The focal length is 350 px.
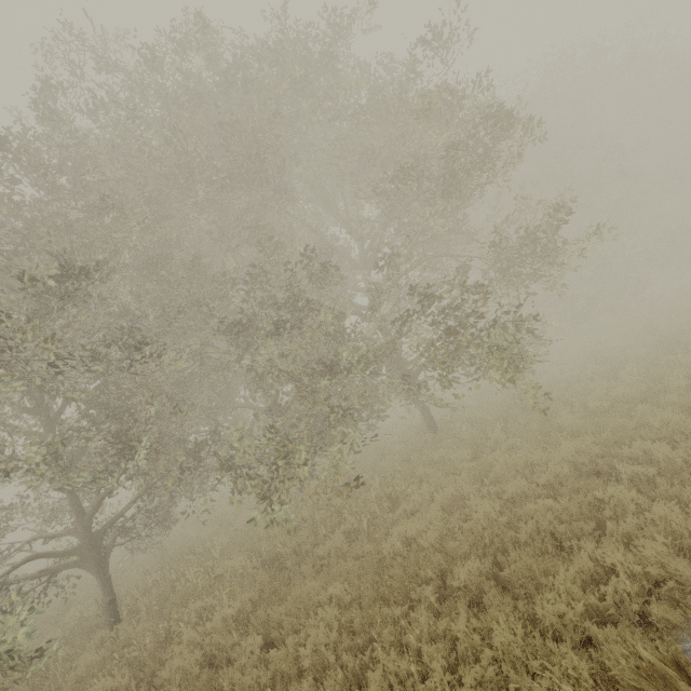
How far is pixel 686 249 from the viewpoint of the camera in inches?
829

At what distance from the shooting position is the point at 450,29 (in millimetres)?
9164

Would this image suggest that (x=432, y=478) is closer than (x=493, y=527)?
No

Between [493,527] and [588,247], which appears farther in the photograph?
[588,247]

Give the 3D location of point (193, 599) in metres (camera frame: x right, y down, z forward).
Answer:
(-3.30, 5.53, 7.51)

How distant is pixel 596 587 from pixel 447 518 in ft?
10.1

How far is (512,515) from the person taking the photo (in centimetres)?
594

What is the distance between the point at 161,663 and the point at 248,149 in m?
11.5

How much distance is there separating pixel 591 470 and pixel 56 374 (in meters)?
9.80

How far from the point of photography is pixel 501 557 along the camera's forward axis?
201 inches

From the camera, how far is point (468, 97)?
8938 mm

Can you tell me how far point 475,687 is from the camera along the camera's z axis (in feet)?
12.5

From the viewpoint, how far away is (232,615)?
21.3ft

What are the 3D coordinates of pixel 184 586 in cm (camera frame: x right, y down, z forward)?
(-371, 555, 795)

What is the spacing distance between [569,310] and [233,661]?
846 inches

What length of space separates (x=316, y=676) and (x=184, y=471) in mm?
5798

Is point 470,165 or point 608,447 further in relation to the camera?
point 470,165

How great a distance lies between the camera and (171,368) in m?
8.49

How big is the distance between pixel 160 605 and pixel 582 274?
24.7 meters

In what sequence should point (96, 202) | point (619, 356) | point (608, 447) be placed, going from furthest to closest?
1. point (619, 356)
2. point (96, 202)
3. point (608, 447)

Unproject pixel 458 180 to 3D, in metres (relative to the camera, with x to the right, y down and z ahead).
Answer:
(2.96, -4.32, 9.07)

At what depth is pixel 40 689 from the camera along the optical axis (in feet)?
22.2

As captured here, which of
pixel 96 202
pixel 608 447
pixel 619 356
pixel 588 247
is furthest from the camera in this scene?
pixel 588 247
